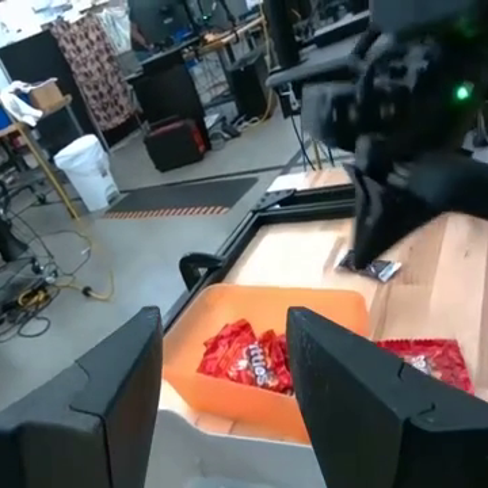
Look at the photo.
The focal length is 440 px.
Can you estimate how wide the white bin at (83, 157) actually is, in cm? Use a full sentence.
The span of the white bin at (83, 157) from edge to edge is 39.7 centimetres.
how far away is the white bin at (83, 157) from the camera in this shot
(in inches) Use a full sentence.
The estimated depth of the white bin at (83, 157) from the camera is 157.3 inches.
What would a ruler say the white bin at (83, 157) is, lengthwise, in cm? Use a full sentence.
The estimated length of the white bin at (83, 157) is 63.4 centimetres.
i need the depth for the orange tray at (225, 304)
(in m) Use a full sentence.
Seen from the camera, the orange tray at (225, 304) lies at a depth of 0.500 metres.
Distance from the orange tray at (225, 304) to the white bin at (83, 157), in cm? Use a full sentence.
As the crow flies, the white bin at (83, 157) to the orange tray at (225, 304) is 373.7 centimetres.
